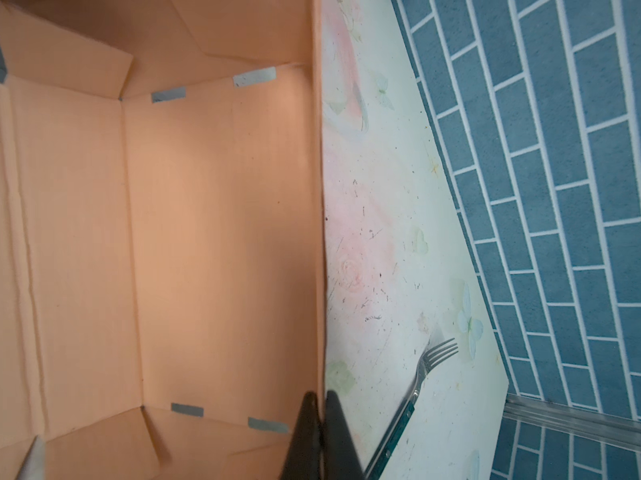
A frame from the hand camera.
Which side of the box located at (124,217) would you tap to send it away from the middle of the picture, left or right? right
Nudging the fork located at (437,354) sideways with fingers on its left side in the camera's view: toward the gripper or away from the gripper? away from the gripper
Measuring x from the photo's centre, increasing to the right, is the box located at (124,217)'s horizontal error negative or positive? negative
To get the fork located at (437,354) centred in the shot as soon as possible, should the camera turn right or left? right
